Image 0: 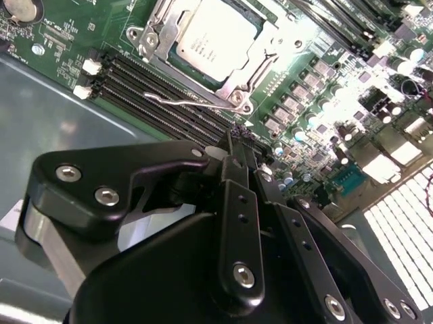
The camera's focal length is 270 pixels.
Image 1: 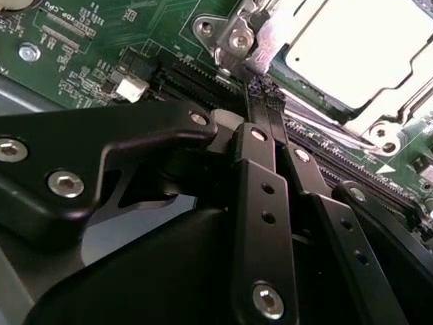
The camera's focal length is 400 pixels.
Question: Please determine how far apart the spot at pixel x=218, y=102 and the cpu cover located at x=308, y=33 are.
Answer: 4.4 centimetres.

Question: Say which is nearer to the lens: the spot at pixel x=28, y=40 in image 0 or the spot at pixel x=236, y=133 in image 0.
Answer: The spot at pixel x=236, y=133 in image 0.

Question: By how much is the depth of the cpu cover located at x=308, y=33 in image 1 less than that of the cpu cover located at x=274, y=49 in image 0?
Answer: 4.0 centimetres.

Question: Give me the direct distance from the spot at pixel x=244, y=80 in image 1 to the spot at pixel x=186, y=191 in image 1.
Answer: 5.9 centimetres.

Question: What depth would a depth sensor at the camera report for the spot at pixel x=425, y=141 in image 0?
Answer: 18.9 centimetres.

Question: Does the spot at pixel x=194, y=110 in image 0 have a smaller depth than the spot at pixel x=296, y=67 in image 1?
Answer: No.

